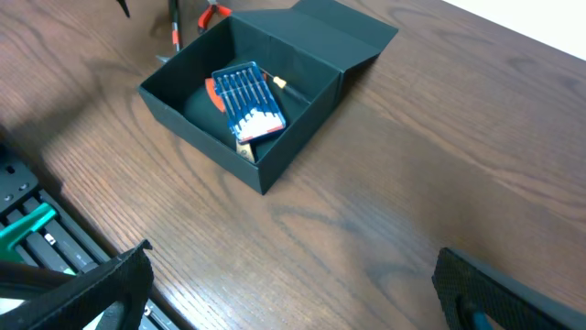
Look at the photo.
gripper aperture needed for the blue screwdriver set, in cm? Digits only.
6.9
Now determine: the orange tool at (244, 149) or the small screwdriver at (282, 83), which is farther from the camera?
small screwdriver
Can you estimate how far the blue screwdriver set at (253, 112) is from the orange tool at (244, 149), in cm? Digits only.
5.9
